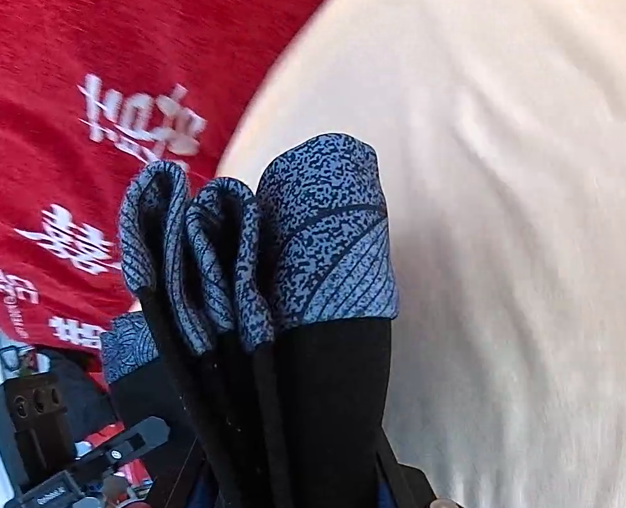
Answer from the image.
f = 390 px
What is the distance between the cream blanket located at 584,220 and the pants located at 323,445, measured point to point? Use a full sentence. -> Measured point to point, the cream blanket located at 584,220 and the pants located at 323,445 are 11.4 centimeters apart.
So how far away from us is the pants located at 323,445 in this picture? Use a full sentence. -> From where the picture was taken, the pants located at 323,445 are about 8.2 centimeters away.
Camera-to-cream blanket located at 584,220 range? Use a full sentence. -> The camera is separated from the cream blanket located at 584,220 by 11.4 centimeters.
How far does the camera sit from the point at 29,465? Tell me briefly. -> The scene depth at the point at 29,465 is 20.5 centimeters.
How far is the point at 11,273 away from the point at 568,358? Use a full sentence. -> The straight-line distance between the point at 11,273 and the point at 568,358 is 96.2 centimeters.
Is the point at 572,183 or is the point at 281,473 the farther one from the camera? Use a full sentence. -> Of the point at 572,183 and the point at 281,473, the one with the larger depth is the point at 572,183.
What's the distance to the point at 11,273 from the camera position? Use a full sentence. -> Along the camera's viewing axis, the point at 11,273 is 69.9 centimeters out.
